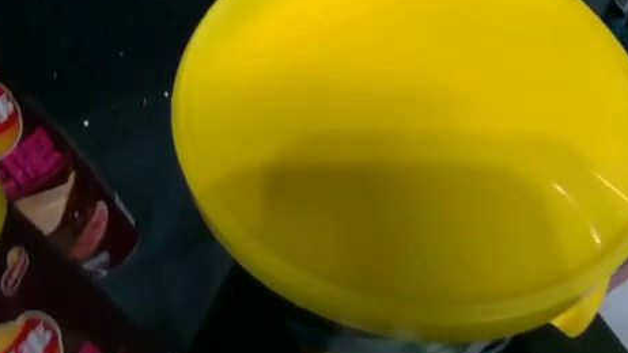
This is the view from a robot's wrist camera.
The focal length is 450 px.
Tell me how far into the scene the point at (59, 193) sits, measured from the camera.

~30.0 centimeters

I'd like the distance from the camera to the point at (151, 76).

~42.7 centimeters

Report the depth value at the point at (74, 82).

~40.2 centimeters

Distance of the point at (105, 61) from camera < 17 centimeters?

no

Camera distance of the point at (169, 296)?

~34.5 centimeters

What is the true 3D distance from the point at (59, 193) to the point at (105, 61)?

~15.1 centimeters

